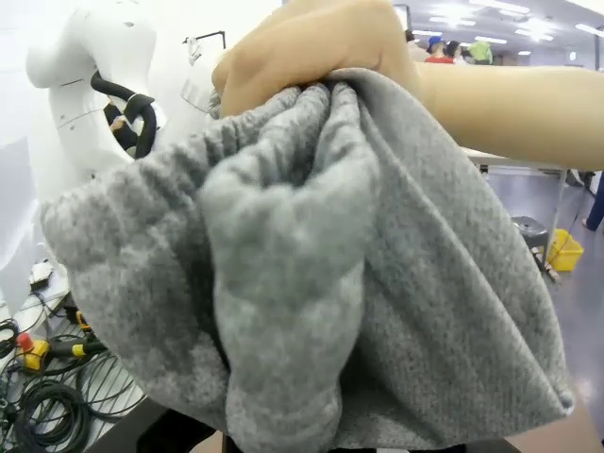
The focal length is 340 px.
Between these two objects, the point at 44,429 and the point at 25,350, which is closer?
the point at 44,429

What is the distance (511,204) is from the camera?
2.964 metres

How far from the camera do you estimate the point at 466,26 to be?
16.176 feet

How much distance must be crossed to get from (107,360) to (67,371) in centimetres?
10.8

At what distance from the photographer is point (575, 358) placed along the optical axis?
1295 mm

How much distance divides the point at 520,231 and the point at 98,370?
207.4cm

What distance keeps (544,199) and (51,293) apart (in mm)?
4077

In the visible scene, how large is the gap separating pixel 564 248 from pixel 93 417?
2.645 metres

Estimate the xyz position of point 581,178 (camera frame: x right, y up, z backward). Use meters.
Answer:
(3.835, 0.780, -3.519)

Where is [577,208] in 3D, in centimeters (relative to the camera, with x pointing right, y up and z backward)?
(295.0, 29.7, -281.7)

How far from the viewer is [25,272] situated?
2.188ft

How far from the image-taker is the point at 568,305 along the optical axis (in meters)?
1.649

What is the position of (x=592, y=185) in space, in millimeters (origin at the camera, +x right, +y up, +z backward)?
(3715, 644, -3210)

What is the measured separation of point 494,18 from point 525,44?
100.7cm

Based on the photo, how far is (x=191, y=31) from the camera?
278.4 centimetres

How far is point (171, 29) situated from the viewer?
2.661m

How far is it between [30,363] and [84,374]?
0.158m

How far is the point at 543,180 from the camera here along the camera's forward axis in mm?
3586

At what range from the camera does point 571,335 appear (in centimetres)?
143.9
